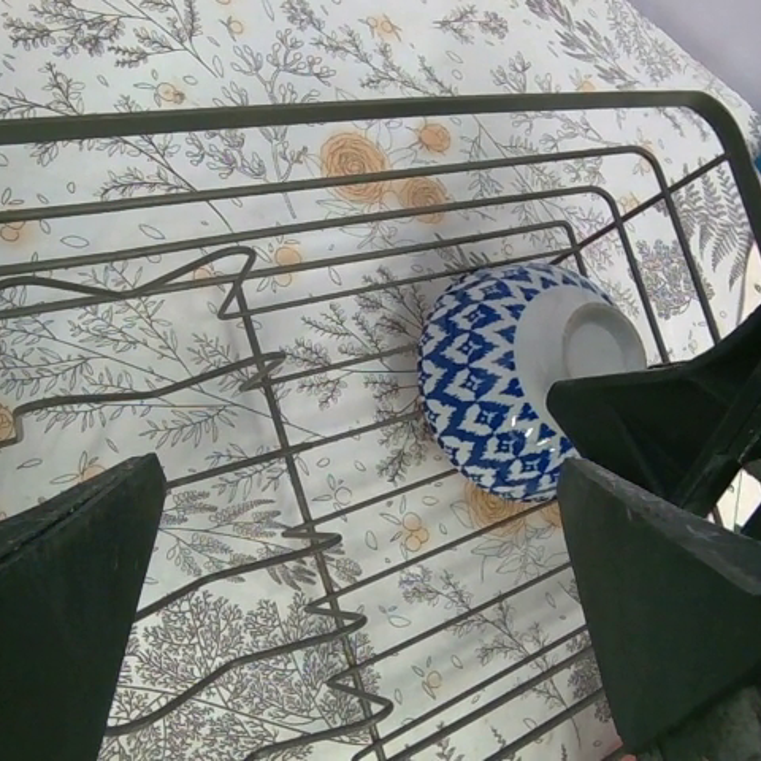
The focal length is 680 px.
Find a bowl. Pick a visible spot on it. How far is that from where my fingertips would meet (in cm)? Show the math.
Where the fingertips would meet: pixel (354, 473), depth: about 14.9 cm
Bowl: pixel (527, 328), depth: about 28.5 cm
Ahead = object depth - fingertip depth = 28.5 - 14.9 = 13.6 cm
Right of the fingertips: about 7.0 cm
Down from the fingertips: about -4.3 cm
Straight-line distance = sqrt(ahead^2 + right^2 + down^2) = sqrt(13.6^2 + 7.0^2 + (-4.3)^2) = 15.9 cm
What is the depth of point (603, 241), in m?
0.415
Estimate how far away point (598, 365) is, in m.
0.289
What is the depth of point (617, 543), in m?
0.113
